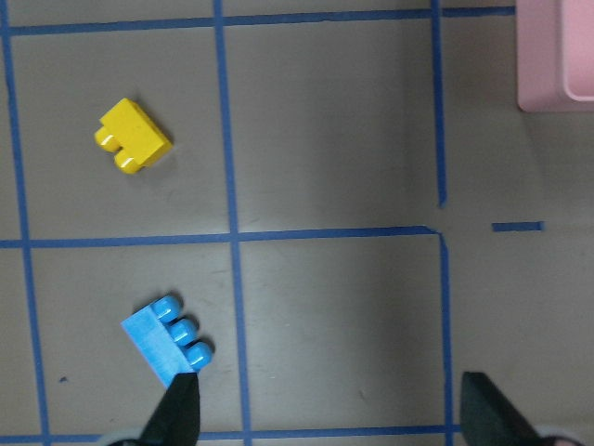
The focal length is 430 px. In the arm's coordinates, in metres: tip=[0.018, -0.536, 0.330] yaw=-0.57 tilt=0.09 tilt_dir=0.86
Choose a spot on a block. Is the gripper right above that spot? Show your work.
Block: pixel (163, 336)
Where the gripper would land: (309, 266)
Offset right in the picture ≈ -0.163 m
Offset up in the picture ≈ -0.071 m
Picture right, in the arm's axes = (cos(yaw), sin(yaw)) = (cos(-0.57), sin(-0.57)) = (0.842, -0.540)
Picture up, in the arm's axes = (-sin(yaw), cos(yaw)) = (0.540, 0.842)
Move = offset right · picture right + offset up · picture up = -0.163 · (0.842, -0.540) + (-0.071) · (0.540, 0.842) = (-0.176, 0.028) m
Target = tip + move = (0.018, -0.536) + (-0.176, 0.028) = (-0.158, -0.508) m
Length of the move = √((-0.176)² + 0.028²) = 0.178 m
Lined up (within 0.02 m)? 0.178 ≥ 0.02, so no
